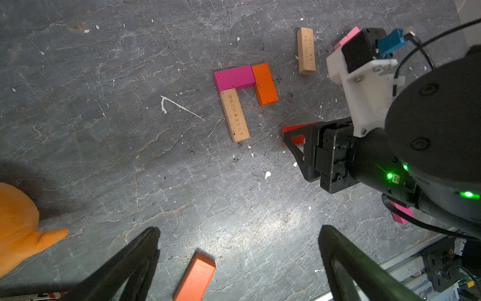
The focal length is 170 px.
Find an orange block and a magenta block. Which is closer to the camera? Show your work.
Orange block: at (196, 280), depth: about 21.5 cm
Magenta block: at (236, 77), depth: about 25.8 cm
Comparison: 21.5 < 25.8
Answer: orange block
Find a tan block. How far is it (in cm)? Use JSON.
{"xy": [229, 97], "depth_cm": 25.3}
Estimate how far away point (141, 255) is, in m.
0.080
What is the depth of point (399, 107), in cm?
8.4
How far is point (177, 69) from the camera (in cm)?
25.4
